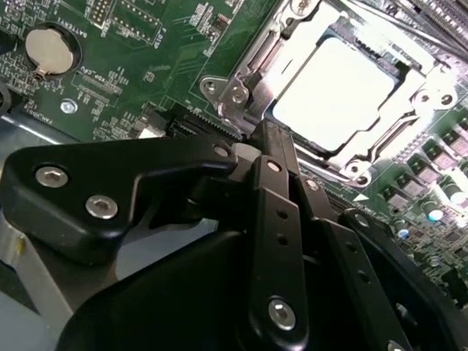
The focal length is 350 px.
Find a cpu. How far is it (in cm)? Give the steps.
Location: (338, 88)
Endpoints: (307, 137), (365, 56)
Span in pixels = sqrt((365 - 307)^2 + (137 - 56)^2) = 100 px
Physical span: about 4.3 cm
Depth = focal length * physical span / span in pixels = 350 * 4.3 / 100 = 15.1 cm
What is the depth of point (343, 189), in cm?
19.3
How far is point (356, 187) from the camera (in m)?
0.192
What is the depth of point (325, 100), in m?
0.156
